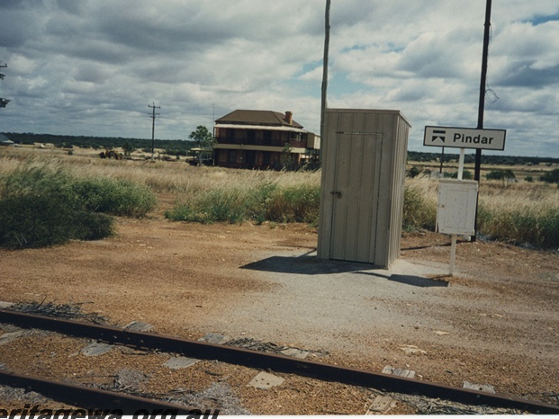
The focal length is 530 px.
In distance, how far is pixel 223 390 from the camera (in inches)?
174

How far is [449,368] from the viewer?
4.99 metres

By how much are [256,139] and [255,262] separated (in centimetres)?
5176

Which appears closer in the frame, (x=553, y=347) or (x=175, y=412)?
(x=175, y=412)

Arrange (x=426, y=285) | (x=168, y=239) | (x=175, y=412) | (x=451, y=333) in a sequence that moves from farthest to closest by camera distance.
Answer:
(x=168, y=239) → (x=426, y=285) → (x=451, y=333) → (x=175, y=412)

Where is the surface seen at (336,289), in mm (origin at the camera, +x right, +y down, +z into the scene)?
(831, 1179, 7771)

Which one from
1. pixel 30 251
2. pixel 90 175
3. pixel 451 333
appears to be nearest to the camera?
pixel 451 333

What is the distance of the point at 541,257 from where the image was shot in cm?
1173

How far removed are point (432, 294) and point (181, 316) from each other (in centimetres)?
375

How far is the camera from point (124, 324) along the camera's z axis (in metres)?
5.86

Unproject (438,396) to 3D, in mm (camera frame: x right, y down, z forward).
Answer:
(1330, 1566, 4432)

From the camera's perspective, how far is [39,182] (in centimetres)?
1500

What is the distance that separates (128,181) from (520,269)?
41.7 ft

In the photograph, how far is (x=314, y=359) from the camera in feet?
16.4

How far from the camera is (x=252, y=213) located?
1599 cm

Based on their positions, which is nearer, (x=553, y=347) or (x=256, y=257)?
(x=553, y=347)

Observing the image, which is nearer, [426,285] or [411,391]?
[411,391]

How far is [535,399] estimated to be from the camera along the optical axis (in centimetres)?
440

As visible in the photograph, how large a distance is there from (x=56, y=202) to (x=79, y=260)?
2.74 m

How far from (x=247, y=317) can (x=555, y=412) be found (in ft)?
10.9

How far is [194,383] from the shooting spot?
4530mm

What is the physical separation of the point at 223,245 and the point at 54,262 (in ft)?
11.8

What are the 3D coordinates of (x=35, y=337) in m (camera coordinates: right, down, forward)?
(-2.51, 1.32, 5.48)
